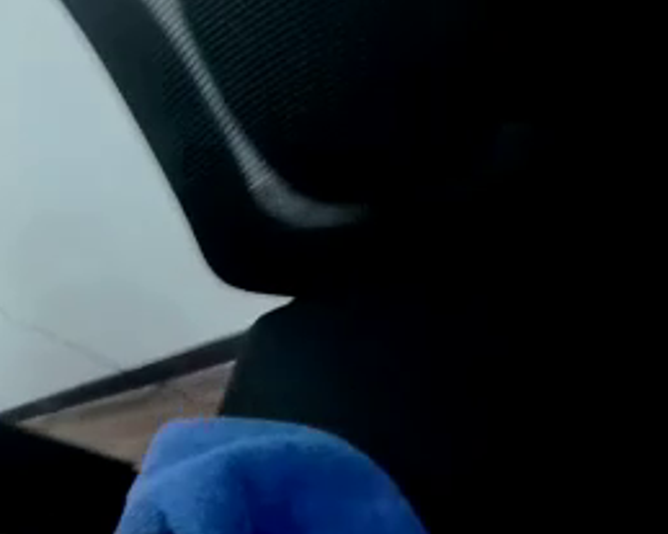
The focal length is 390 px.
(1) Distance of the crumpled blue cloth seen at column 264, row 501 from the lens? (Unit: cm)
Solution: Around 9.0 cm.
(2) what depth is the surface at column 230, row 524 at
(Unit: cm)
Solution: 8.0 cm from the camera.
(3) Check which of the surface at column 277, row 411 and the surface at column 292, row 501 is farther from the camera.
Solution: I think the surface at column 277, row 411.
(4) How far is the surface at column 259, row 465 from me, looking through this camera? (Unit: cm)
Solution: It's roughly 9.2 cm from the lens.
(5) Estimate the camera's range to the surface at column 274, row 512. (Unit: cm)
Solution: About 9.0 cm from the camera.
